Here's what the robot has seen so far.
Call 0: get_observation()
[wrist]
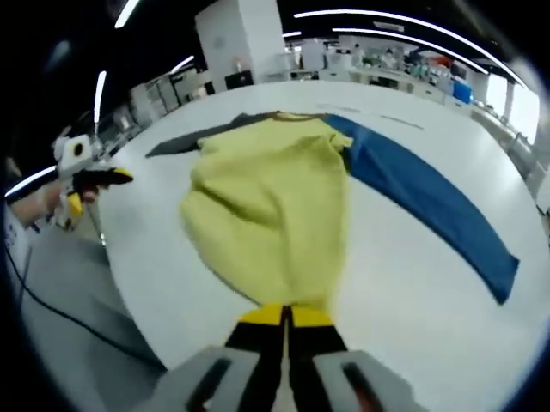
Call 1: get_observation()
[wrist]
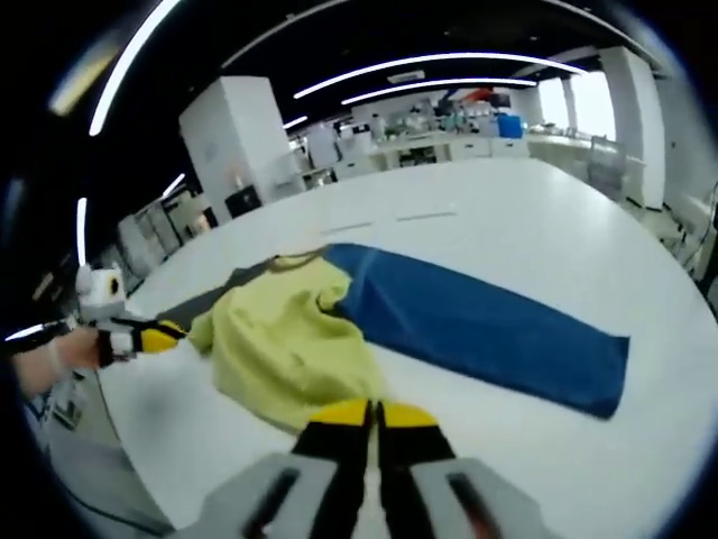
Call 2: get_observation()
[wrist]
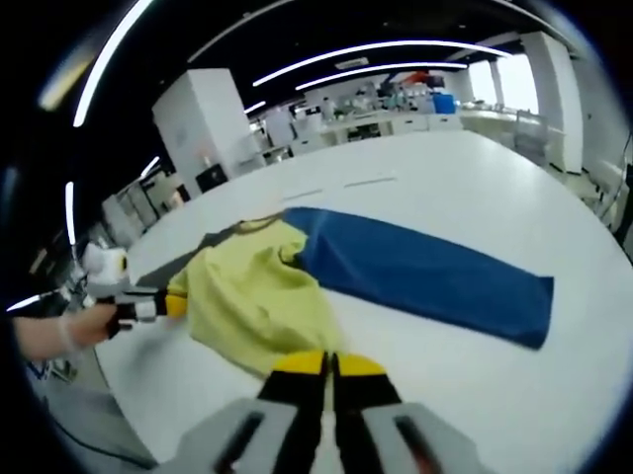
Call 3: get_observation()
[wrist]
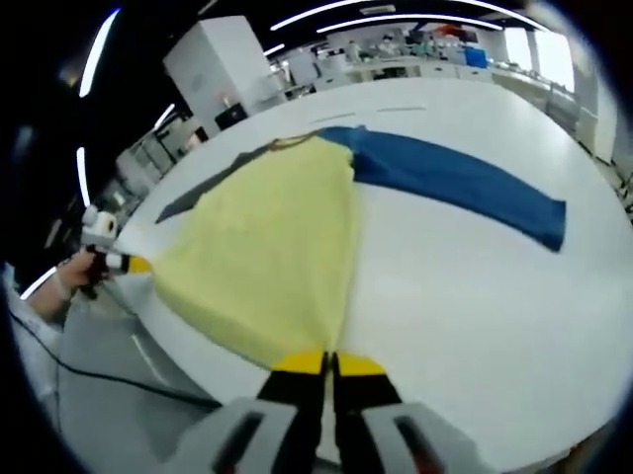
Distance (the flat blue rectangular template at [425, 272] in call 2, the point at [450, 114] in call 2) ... 254.5 cm
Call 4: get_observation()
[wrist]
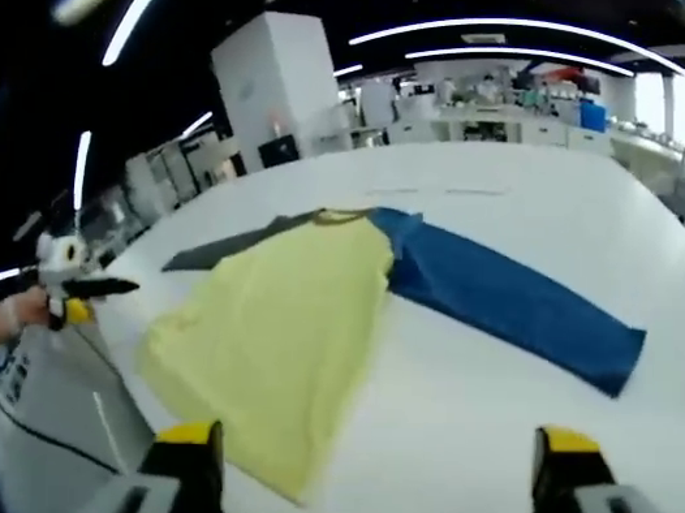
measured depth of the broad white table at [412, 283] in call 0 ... 11.5 cm
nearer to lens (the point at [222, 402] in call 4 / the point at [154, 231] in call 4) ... the point at [222, 402] in call 4
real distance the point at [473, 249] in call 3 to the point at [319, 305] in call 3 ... 13.2 cm
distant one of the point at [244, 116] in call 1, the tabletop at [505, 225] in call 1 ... the point at [244, 116] in call 1
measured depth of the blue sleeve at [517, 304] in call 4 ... 22.2 cm
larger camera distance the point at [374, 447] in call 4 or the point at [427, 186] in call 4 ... the point at [427, 186] in call 4
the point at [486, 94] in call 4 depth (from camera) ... 433.0 cm
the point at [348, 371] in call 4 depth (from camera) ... 21.1 cm
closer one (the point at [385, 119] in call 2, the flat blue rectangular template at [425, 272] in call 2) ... the flat blue rectangular template at [425, 272] in call 2
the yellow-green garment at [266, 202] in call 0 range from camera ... 18.1 cm
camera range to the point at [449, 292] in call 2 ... 16.9 cm
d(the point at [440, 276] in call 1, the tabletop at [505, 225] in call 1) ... 17.6 cm
